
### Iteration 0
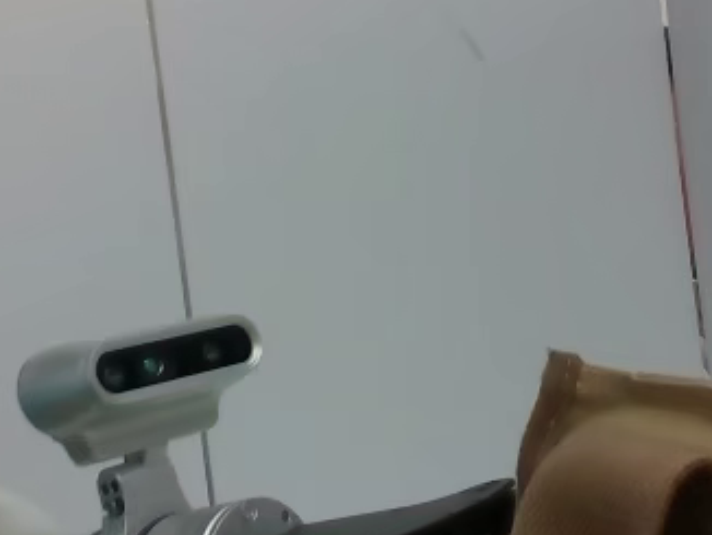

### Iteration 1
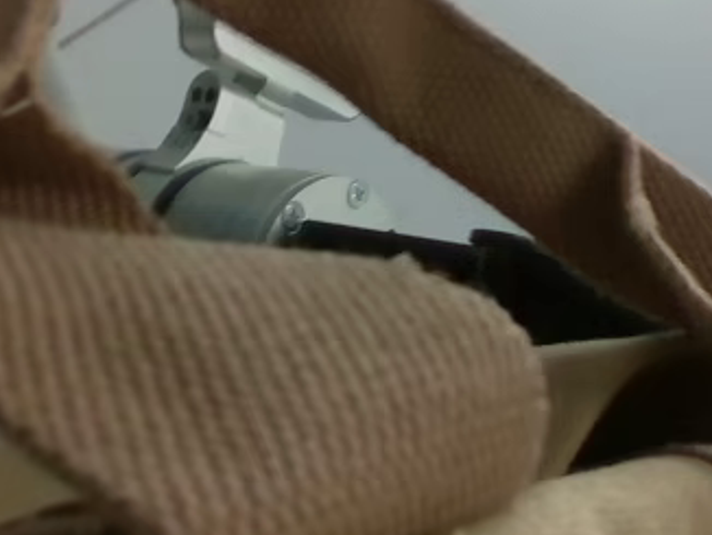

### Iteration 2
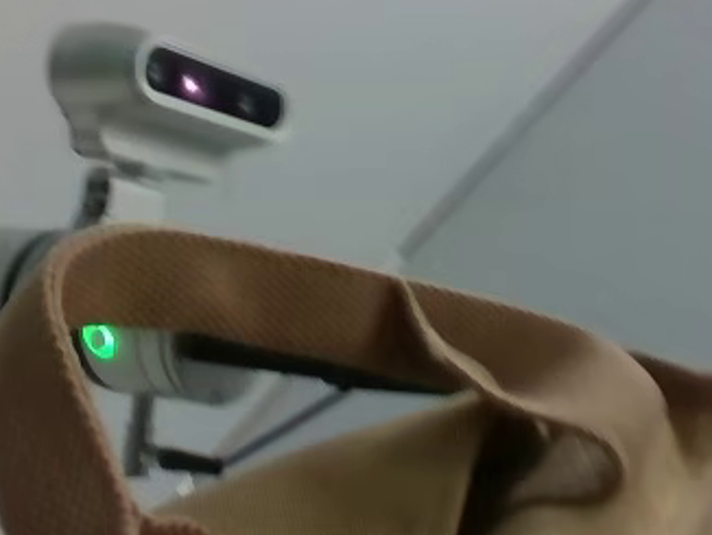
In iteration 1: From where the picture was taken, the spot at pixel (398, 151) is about 92.4 cm away.
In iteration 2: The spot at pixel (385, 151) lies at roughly 110.1 cm from the camera.
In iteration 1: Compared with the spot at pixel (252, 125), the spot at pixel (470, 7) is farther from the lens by 53.9 cm.
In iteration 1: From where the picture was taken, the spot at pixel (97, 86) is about 82.9 cm away.
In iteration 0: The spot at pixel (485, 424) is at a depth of 100.2 cm.
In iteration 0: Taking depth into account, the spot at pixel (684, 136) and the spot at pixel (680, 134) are 0.7 cm apart.
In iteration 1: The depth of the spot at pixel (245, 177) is 35.1 cm.
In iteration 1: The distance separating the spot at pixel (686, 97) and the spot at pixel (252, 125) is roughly 69.8 cm.
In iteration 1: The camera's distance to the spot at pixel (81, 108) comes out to 82.9 cm.
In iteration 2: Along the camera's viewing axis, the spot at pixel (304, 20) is 102.8 cm out.
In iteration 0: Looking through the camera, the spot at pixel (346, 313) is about 97.0 cm away.
